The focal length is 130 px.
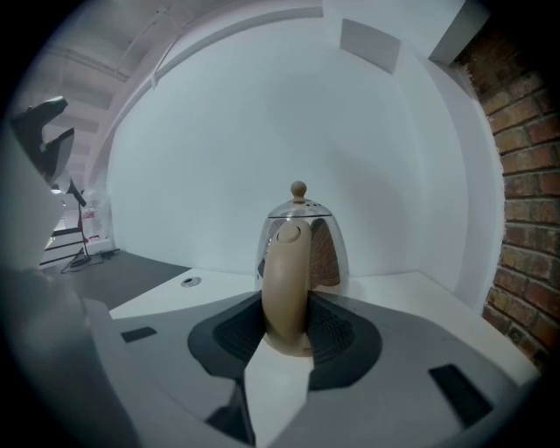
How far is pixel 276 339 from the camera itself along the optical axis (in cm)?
8.7

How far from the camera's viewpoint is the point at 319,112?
300mm

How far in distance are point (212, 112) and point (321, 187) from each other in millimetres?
496

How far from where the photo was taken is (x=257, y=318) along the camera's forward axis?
3.41 inches

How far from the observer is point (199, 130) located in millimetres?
396

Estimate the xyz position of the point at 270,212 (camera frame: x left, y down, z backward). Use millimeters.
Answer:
(23, -36, -359)

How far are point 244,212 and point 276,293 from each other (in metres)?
0.322

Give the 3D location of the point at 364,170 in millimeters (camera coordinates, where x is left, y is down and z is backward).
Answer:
(-220, -142, -292)

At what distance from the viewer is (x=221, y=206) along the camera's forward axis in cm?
39.7

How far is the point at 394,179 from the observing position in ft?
0.898

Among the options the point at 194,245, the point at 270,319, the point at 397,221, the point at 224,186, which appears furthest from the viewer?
the point at 194,245

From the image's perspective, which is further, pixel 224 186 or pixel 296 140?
pixel 224 186

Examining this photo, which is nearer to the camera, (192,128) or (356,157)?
(356,157)

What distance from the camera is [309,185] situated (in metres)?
0.330

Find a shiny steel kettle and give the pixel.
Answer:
(323, 238)

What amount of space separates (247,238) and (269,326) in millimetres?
314

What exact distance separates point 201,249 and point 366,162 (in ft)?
1.924

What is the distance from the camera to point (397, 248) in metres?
0.288
